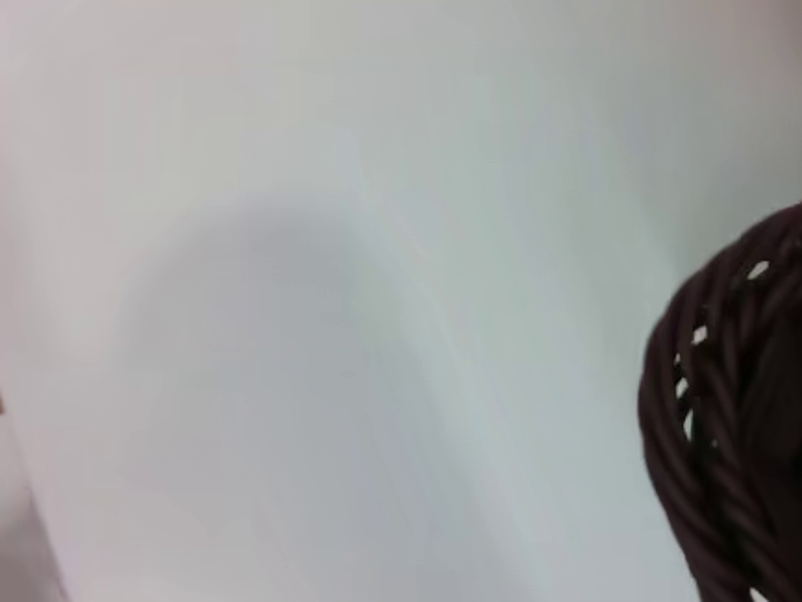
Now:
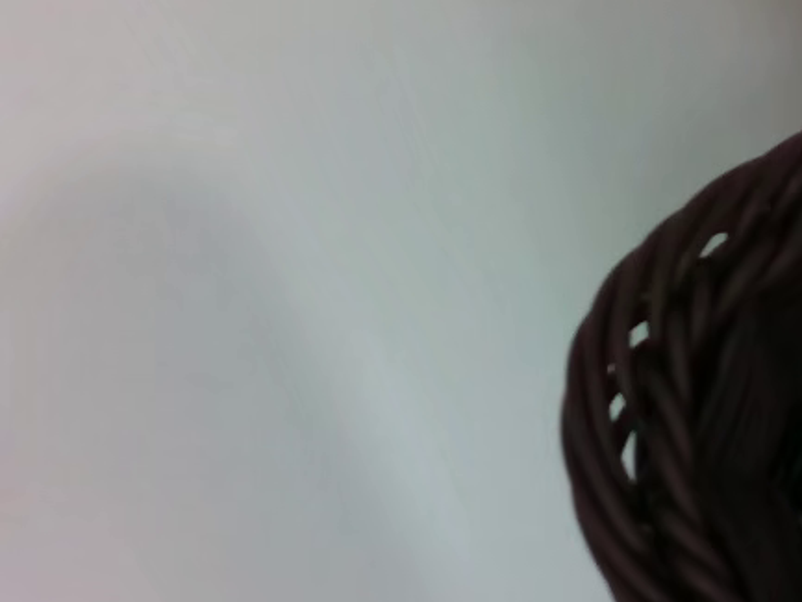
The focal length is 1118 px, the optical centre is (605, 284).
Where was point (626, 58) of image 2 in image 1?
[691, 128]
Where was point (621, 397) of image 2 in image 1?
[685, 380]
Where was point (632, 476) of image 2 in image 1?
[690, 440]
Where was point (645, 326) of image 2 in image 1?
[704, 329]
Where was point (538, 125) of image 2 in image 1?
[615, 181]
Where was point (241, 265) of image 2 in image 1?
[368, 288]
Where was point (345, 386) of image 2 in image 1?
[449, 390]
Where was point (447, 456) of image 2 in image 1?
[531, 451]
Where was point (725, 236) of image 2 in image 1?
[767, 263]
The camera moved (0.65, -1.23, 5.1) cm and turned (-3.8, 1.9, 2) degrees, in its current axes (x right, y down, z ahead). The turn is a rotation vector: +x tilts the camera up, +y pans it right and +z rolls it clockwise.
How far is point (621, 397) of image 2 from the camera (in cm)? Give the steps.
Match in image 1: (685, 380)
Lens distortion: small
Corrected for the turn = (685, 380) rotated by (3.8, -1.9, -2) degrees = (650, 303)
Parallax in y = 303 - 397 = -94 px
Pixels from centre = 303 - 284 = 19 px
Depth = (focal length * move down - pixels from centre * move ahead) / parallax = (1118 * (-1.23) - 19 * 5.1) / (-94) = (-1375.14 - 96.9) / (-94) = -1472.04 / (-94) = 15.7 cm
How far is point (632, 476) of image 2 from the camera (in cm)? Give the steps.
Match in image 1: (690, 440)
Lens distortion: small
Corrected for the turn = (690, 440) rotated by (3.8, -1.9, -2) degrees = (656, 362)
Parallax in y = 362 - 476 = -114 px
Pixels from centre = 362 - 284 = 78 px
Depth = (focal length * move down - pixels from centre * move ahead) / parallax = (1118 * (-1.23) - 78 * 5.1) / (-114) = (-1375.14 - 397.8) / (-114) = -1772.94 / (-114) = 15.6 cm
